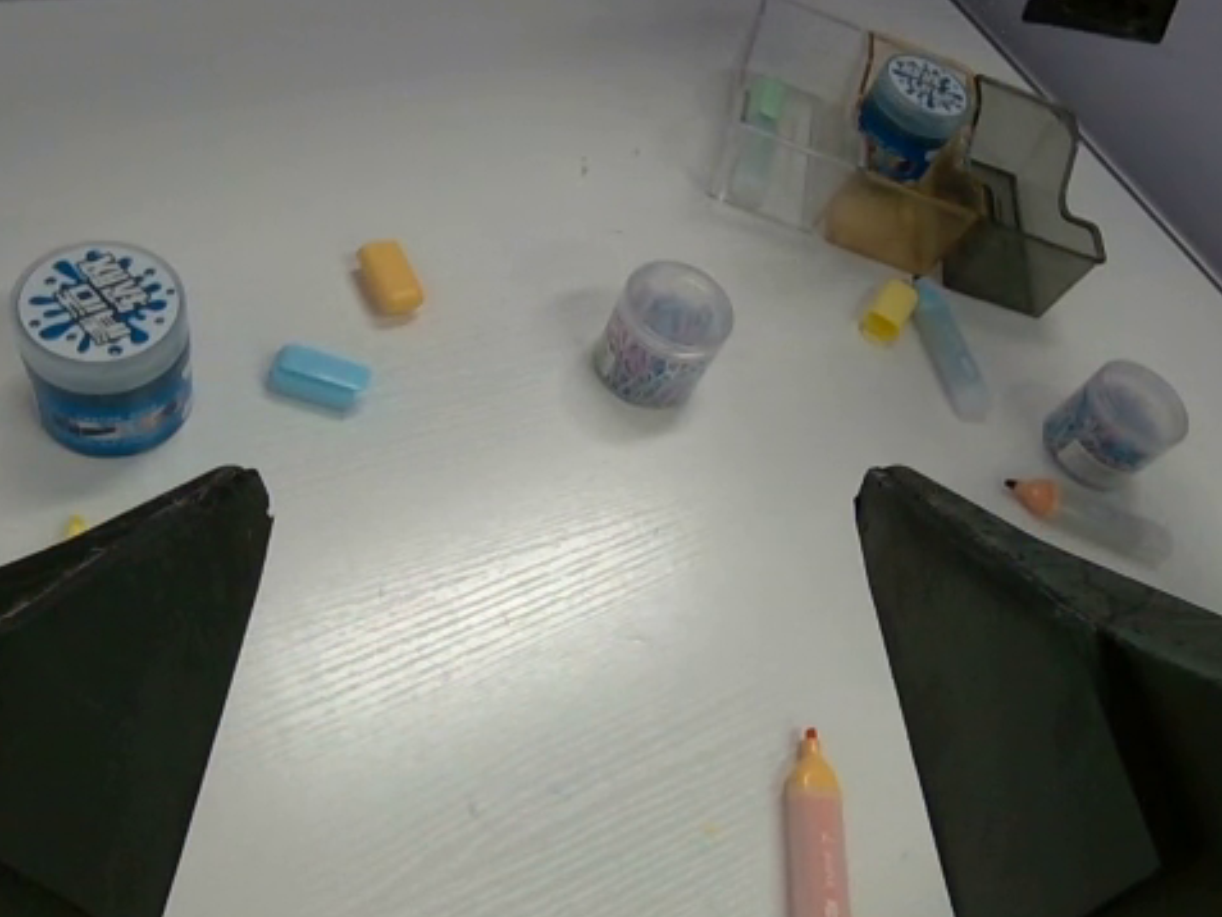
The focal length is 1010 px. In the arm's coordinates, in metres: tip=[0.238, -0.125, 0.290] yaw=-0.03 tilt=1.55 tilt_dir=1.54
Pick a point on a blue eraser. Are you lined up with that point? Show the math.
Blue eraser: at (311, 375)
Going straight down, the gripper lands at: (372, 874)
Gap right in the picture ≈ -0.056 m
Gap up in the picture ≈ 0.203 m
Picture right, in the arm's axes = (cos(yaw), sin(yaw)) = (cos(-0.03), sin(-0.03)) = (1.000, -0.030)
Picture up, in the arm's axes = (-sin(yaw), cos(yaw)) = (0.030, 1.000)
Move = gap right × picture right + gap up × picture up = -0.056 × (1.000, -0.030) + 0.203 × (0.030, 1.000) = (-0.050, 0.205) m
New position = tip + move = (0.238, -0.125) + (-0.050, 0.205) = (0.188, 0.080) m
Length of the move = √((-0.050)² + 0.205²) = 0.211 m
Lined up (within 0.02 m)? 0.211 ≥ 0.02, so no
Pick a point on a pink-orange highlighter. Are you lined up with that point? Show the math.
Pink-orange highlighter: at (815, 861)
Going straight down, the gripper lands at: (372, 874)
Gap right in the picture ≈ 0.176 m
Gap up in the picture ≈ 0.013 m
Picture right, in the arm's axes = (cos(yaw), sin(yaw)) = (cos(-0.03), sin(-0.03)) = (1.000, -0.030)
Picture up, in the arm's axes = (-sin(yaw), cos(yaw)) = (0.030, 1.000)
Move = gap right × picture right + gap up × picture up = 0.176 × (1.000, -0.030) + 0.013 × (0.030, 1.000) = (0.176, 0.008) m
New position = tip + move = (0.238, -0.125) + (0.176, 0.008) = (0.414, -0.117) m
Length of the move = √(0.176² + 0.008²) = 0.176 m
Lined up (within 0.02 m)? 0.176 ≥ 0.02, so no
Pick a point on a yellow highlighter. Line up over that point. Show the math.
Yellow highlighter: at (395, 295)
Going straight down, the gripper lands at: (372, 874)
Gap right in the picture ≈ -0.025 m, ignoring height (the point only appears right of the landing spot because of the viewpoint)
Gap up in the picture ≈ 0.259 m
Picture right, in the arm's axes = (cos(yaw), sin(yaw)) = (cos(-0.03), sin(-0.03)) = (1.000, -0.030)
Picture up, in the arm's axes = (-sin(yaw), cos(yaw)) = (0.030, 1.000)
Move = gap right × picture right + gap up × picture up = -0.025 × (1.000, -0.030) + 0.259 × (0.030, 1.000) = (-0.017, 0.260) m
New position = tip + move = (0.238, -0.125) + (-0.017, 0.260) = (0.221, 0.135) m
Length of the move = √((-0.017)² + 0.260²) = 0.261 m
Already lined up (within 0.02 m)? 0.261 ≥ 0.02, so no
